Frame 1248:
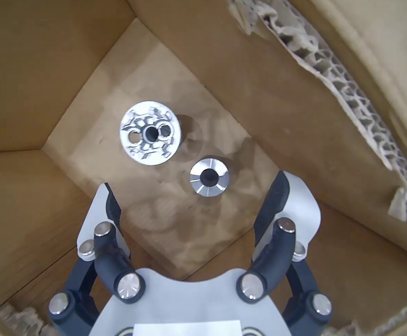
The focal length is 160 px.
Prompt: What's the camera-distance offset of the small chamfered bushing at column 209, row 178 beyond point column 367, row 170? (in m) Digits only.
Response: 0.100

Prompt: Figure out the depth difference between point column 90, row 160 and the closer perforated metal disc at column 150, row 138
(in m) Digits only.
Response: 0.064

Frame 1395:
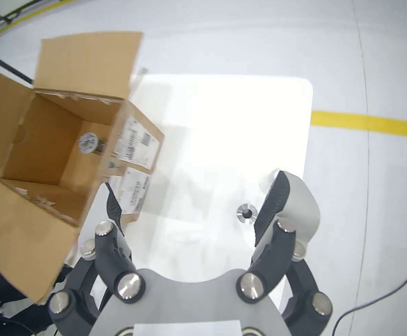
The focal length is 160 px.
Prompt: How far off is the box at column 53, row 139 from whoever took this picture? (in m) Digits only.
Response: 0.438

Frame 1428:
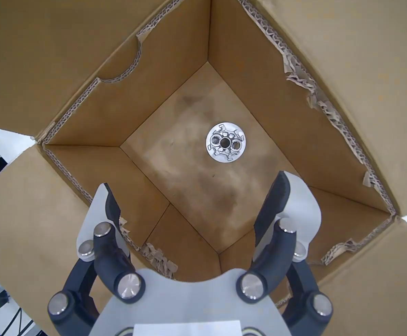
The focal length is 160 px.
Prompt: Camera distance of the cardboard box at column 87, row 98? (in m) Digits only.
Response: 0.153

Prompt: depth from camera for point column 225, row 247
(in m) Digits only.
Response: 0.327

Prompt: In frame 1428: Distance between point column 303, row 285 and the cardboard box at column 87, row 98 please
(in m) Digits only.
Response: 0.214

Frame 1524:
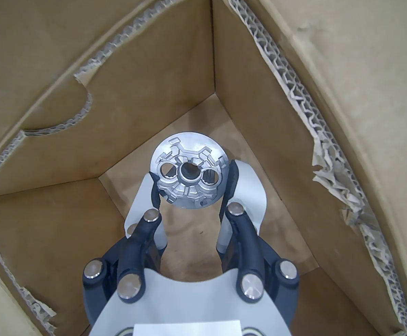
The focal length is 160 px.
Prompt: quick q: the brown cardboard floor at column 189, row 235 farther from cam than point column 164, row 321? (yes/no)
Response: yes

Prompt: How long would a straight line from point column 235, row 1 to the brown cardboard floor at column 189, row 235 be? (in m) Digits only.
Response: 0.256

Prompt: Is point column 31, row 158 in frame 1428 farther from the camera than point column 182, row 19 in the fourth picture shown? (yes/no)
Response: yes

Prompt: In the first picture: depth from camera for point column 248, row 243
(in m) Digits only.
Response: 0.203

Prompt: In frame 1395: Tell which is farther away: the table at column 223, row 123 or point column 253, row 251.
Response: table at column 223, row 123

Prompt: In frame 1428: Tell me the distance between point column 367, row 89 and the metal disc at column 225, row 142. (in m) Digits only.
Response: 0.194

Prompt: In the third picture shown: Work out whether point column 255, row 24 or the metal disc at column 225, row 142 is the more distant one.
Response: metal disc at column 225, row 142

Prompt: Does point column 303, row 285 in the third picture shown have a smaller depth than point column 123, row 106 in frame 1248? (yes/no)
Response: yes

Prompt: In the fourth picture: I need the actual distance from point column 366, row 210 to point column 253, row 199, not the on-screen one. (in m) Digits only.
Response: 0.053

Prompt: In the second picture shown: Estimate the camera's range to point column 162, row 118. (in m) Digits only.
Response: 0.447

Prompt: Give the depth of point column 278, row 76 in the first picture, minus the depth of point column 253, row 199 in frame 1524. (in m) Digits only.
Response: -0.027

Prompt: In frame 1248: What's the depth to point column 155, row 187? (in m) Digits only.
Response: 0.222

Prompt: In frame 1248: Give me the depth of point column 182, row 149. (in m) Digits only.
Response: 0.209

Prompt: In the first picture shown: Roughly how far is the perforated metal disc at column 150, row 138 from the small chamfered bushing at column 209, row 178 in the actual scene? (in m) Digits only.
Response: 0.069

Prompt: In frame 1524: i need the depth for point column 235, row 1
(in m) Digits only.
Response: 0.072

